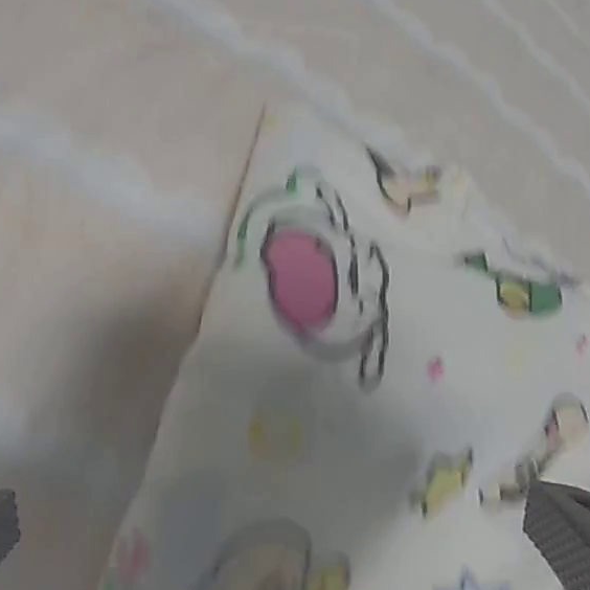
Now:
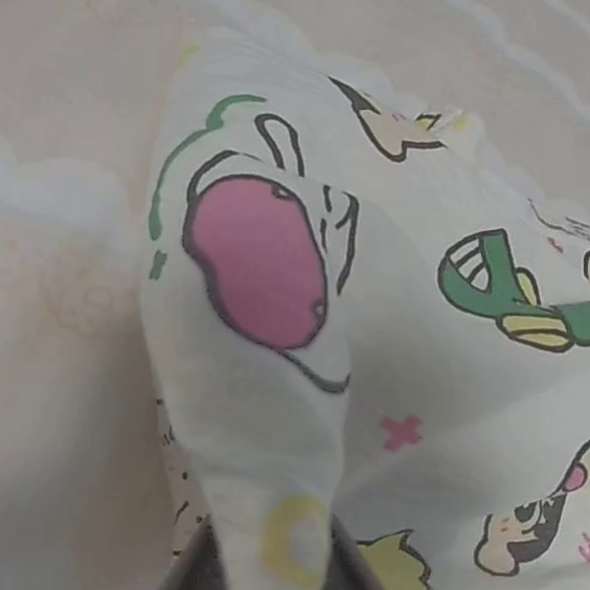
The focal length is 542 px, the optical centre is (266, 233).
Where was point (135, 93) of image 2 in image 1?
[231, 141]
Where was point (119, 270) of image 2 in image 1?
[219, 268]
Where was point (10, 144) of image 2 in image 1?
[149, 174]
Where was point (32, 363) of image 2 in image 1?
[163, 327]
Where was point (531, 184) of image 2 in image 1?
[508, 223]
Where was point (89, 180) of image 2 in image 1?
[201, 203]
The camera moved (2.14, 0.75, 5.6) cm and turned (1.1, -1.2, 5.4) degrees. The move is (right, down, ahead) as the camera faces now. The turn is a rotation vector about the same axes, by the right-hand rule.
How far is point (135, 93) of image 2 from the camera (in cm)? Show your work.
Same point in image 1: (231, 141)
Lens distortion: small
Without the rotation = (231, 141) rotated by (-1.1, 1.2, -5.4) degrees = (234, 155)
Parallax in x = 234 - 135 = 99 px
Pixels from centre = 234 - 266 = -32 px
Depth = (focal length * move right - pixels from centre * move ahead) / parallax = (542 * 2.14 - (-32) * 5.6) / 99 = (1159.88 - (-179.2)) / 99 = 1339.08 / 99 = 13.5 cm
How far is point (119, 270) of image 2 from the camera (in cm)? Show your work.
Same point in image 1: (219, 268)
Lens distortion: small
Without the rotation = (219, 268) rotated by (-1.1, 1.2, -5.4) degrees = (234, 282)
Parallax in x = 234 - 119 = 115 px
Pixels from centre = 234 - 266 = -32 px
Depth = (focal length * move right - pixels from centre * move ahead) / parallax = (542 * 2.14 - (-32) * 5.6) / 115 = (1159.88 - (-179.2)) / 115 = 1339.08 / 115 = 11.6 cm
